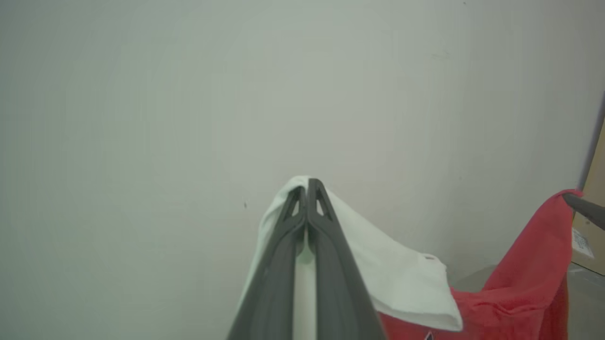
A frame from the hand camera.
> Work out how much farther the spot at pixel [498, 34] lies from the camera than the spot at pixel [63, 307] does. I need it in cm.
22.8
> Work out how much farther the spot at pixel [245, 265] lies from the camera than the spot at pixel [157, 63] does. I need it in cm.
12.3
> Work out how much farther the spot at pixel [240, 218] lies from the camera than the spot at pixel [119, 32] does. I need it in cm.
12.4
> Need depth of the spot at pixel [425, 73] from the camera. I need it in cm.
51.3
